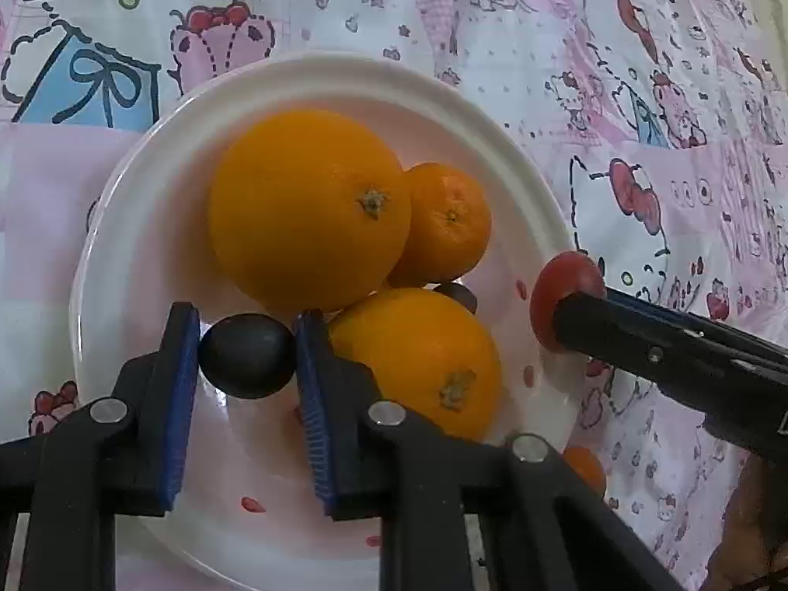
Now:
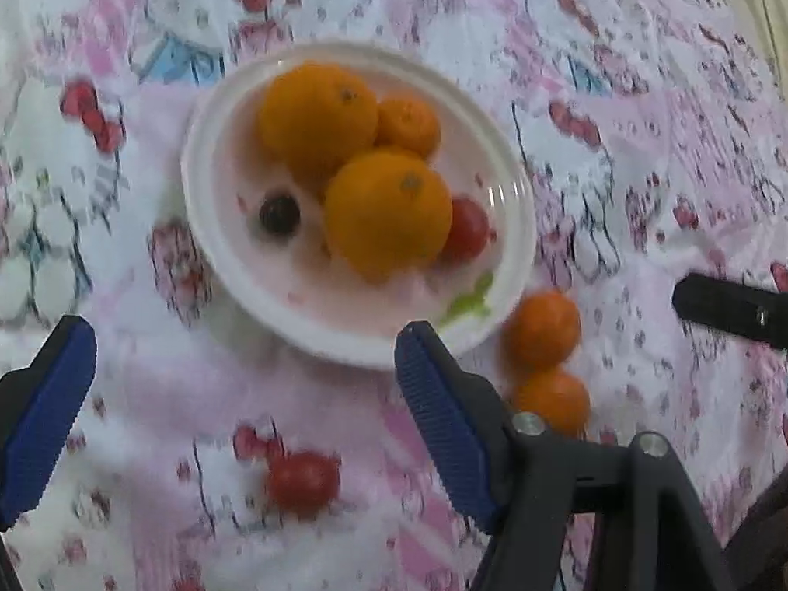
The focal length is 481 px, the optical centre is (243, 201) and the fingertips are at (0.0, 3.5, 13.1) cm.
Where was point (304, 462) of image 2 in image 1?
out of view
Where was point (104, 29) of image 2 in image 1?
out of view
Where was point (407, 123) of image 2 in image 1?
[451, 225]
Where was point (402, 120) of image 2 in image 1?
[444, 220]
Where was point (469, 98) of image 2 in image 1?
[522, 154]
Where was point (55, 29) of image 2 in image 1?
out of view
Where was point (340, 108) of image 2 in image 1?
[355, 223]
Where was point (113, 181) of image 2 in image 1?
out of view
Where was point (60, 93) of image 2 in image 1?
out of view
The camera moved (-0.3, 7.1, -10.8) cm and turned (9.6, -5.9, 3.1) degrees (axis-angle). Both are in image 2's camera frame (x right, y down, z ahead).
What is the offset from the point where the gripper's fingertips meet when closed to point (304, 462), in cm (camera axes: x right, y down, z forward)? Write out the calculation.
In image 1: out of view, so can't triangulate
Depth ≈ 17.6 cm
Right of the camera ≈ 2.5 cm
Down from the camera ≈ 10.8 cm
Offset = (right, down, depth) − fingertips = (2.5, 10.8, 17.6) − (0.0, 3.5, 13.1) = (2.5, 7.3, 4.5) cm
Between the fingers? no
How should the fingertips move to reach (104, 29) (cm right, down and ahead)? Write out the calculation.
In image 1: out of view, so can't triangulate
Depth ≈ 27.1 cm
Right of the camera ≈ -8.5 cm
Down from the camera ≈ -10.5 cm
Offset = (right, down, depth) − fingertips = (-8.5, -10.5, 27.1) − (0.0, 3.5, 13.1) = (-8.5, -14.0, 14.0) cm
Between the fingers? no
